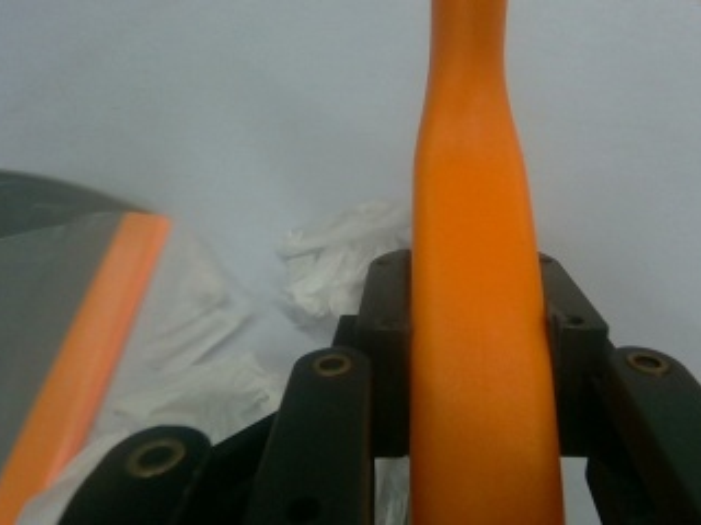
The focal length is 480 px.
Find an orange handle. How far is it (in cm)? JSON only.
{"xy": [485, 421], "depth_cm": 7.1}
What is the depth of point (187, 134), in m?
0.210
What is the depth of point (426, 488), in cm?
6.9
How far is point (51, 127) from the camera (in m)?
0.221
